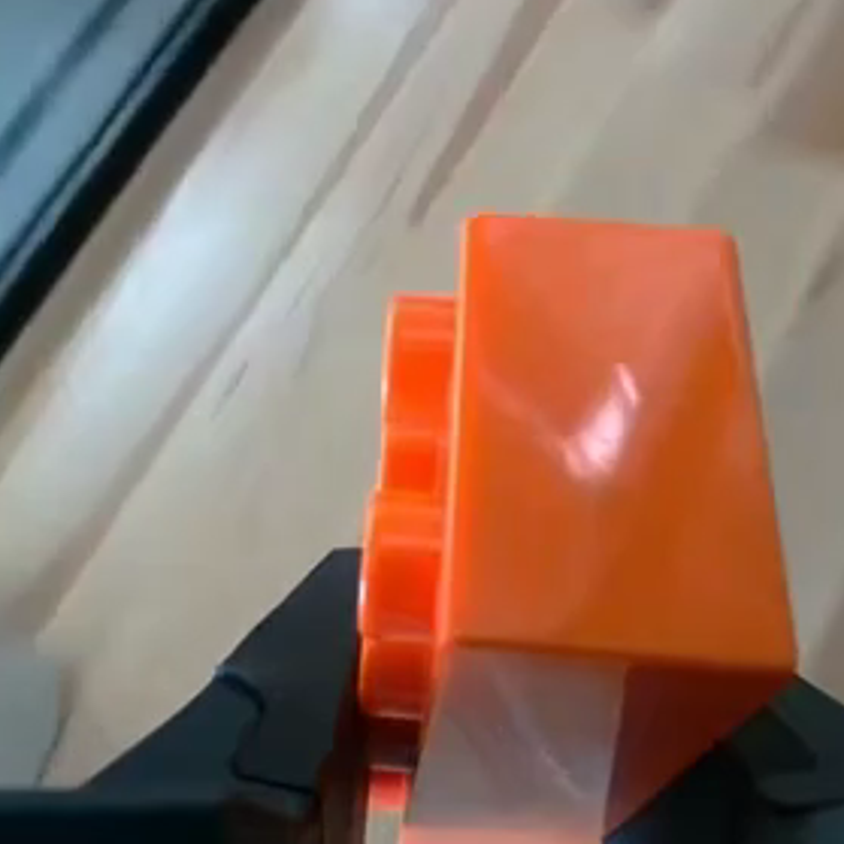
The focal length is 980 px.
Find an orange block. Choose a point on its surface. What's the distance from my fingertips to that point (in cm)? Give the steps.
Where the fingertips would meet: at (479, 604), depth ≈ 11.0 cm
Orange block: at (579, 645), depth ≈ 6.1 cm
Forward = object depth - fingertip depth = 6.1 - 11.0 = -4.9 cm
Right of the fingertips ≈ 0.2 cm
Down from the fingertips ≈ -0.6 cm
Total distance = √(forward² + right² + down²) = √((-4.9)² + 0.2² + (-0.6)²) = 4.9 cm
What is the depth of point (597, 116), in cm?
36.2
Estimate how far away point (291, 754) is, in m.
0.063
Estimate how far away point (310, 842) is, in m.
0.055
